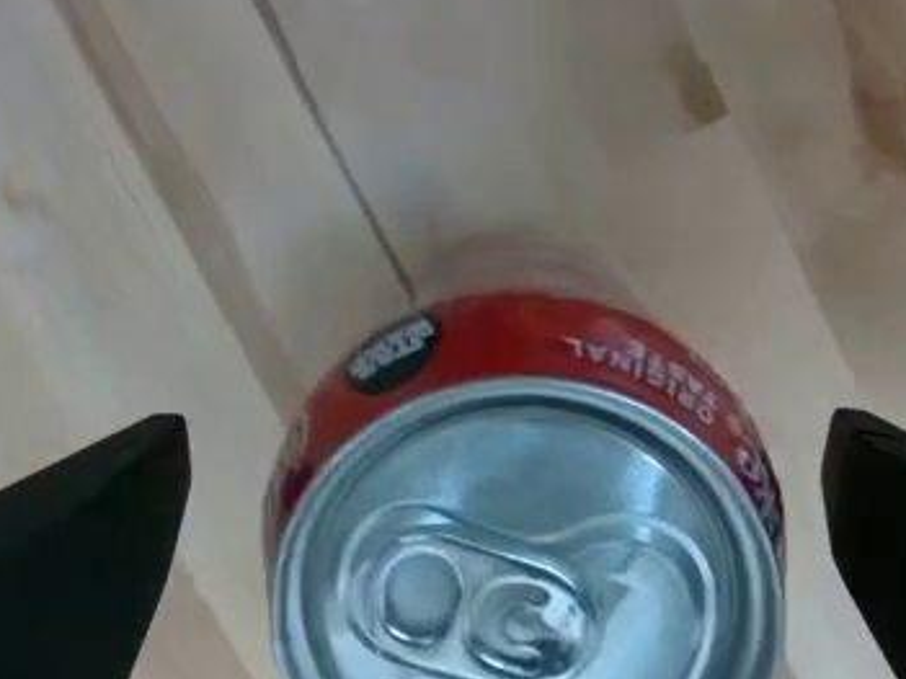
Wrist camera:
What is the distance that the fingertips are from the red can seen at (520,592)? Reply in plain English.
The red can seen at (520,592) lies roughly 0.9 inches from the fingertips.
